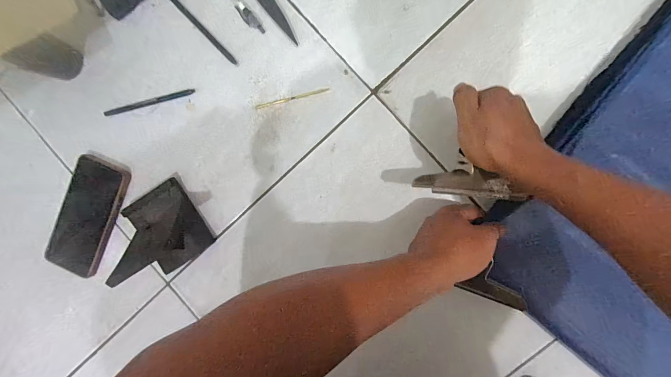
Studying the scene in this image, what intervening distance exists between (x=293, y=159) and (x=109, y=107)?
11.10 inches

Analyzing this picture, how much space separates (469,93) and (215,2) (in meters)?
0.35

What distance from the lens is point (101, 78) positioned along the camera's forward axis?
17.12 inches

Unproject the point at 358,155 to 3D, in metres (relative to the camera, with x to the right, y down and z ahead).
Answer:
(0.031, -0.044, 0.403)

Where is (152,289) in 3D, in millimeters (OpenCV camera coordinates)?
(-273, 151, 448)

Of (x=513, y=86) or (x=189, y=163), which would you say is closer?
(x=513, y=86)

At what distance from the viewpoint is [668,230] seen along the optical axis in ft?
0.67

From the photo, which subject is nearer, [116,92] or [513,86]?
[513,86]

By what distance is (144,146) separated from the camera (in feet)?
1.42

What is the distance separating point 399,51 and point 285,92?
6.37 inches

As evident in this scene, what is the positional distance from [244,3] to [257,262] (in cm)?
35.1

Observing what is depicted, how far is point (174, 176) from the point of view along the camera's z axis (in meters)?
0.42

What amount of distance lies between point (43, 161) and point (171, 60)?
39.5 centimetres

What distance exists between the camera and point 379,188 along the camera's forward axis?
1.315 ft

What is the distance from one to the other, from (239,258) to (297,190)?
0.13m

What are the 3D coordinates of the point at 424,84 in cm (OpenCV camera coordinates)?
(11.8, -13.8, 39.8)

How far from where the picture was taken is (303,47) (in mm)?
402

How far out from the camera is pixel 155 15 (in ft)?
1.37

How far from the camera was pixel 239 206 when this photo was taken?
420 millimetres

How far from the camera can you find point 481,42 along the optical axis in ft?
1.28
